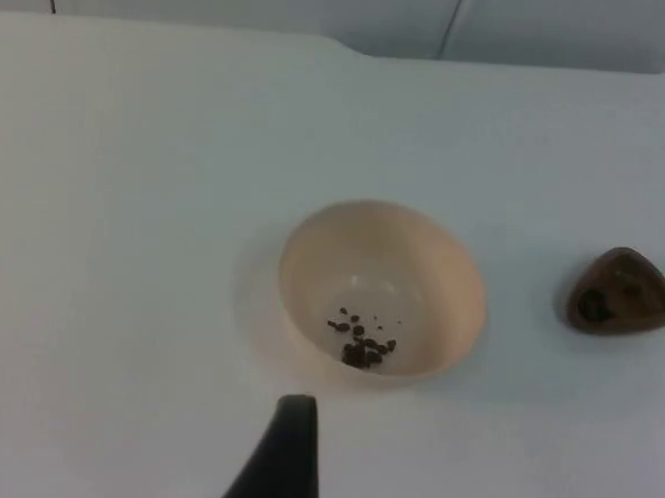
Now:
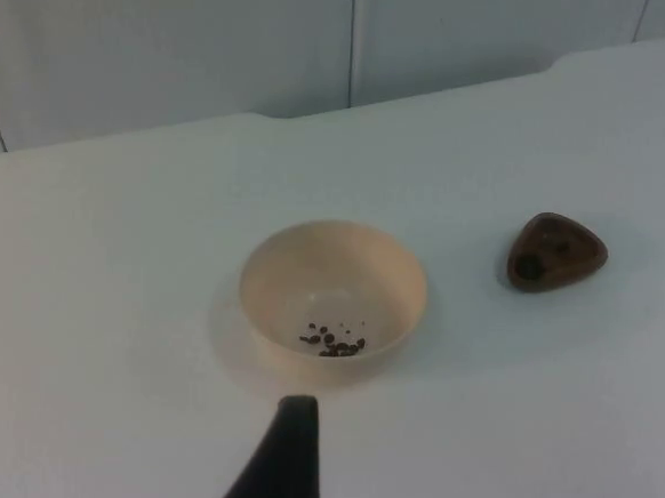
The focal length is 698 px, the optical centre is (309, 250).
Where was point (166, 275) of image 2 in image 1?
[199, 209]
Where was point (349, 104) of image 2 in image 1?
[439, 56]
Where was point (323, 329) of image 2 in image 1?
[355, 318]
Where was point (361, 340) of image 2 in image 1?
[392, 342]
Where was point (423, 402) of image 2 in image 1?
[443, 431]
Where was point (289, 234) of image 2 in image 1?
[347, 209]
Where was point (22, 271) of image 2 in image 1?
[45, 162]
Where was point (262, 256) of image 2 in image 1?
[312, 226]
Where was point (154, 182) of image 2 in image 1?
[209, 93]
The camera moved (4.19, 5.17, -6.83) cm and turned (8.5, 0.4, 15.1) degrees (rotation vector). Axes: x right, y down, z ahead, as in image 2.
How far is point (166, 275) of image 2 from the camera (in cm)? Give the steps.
Match in image 1: (199, 209)
Lens distortion: small
Without the rotation = (199, 209) rotated by (-8.5, -0.4, -15.1) degrees = (200, 343)
Disparity in y = 343 − 275 = 68 px
Pixels from centre = 343 − 250 = 93 px
Depth = (focal length × move down − pixels from centre × move ahead) ÷ disparity = (698 × 5.17 − 93 × (-6.83)) ÷ 68 = (3608.66 − (-635.19)) ÷ 68 = 4243.85 ÷ 68 = 62.4 cm
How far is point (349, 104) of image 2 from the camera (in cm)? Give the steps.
Match in image 1: (439, 56)
Lens distortion: small
Without the rotation = (439, 56) rotated by (-8.5, -0.4, -15.1) degrees = (390, 138)
Disparity in x = 390 − 349 = 41 px
Pixels from centre = 390 − 309 = 81 px
Depth = (focal length × move right − pixels from centre × move ahead) ÷ disparity = (698 × 4.19 − 81 × (-6.83)) ÷ 41 = (2924.62 − (-553.23)) ÷ 41 = 3477.85 ÷ 41 = 84.8 cm
